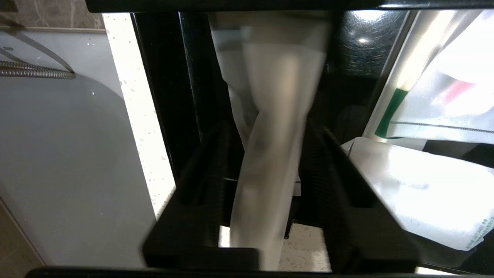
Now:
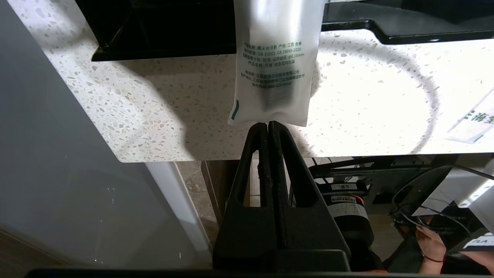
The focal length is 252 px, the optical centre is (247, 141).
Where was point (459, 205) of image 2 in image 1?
out of view
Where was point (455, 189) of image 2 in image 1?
out of view
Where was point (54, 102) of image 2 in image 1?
[128, 164]
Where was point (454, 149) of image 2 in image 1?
out of view
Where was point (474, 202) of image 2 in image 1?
out of view
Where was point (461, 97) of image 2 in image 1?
out of view
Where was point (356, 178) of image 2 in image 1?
out of view
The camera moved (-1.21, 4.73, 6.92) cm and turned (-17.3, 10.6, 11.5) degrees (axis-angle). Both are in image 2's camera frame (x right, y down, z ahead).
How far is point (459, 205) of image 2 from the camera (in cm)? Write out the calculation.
In image 1: out of view, so can't triangulate
Depth ~ 45.9 cm
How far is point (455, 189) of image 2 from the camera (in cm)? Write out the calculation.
In image 1: out of view, so can't triangulate
Depth ~ 40.1 cm
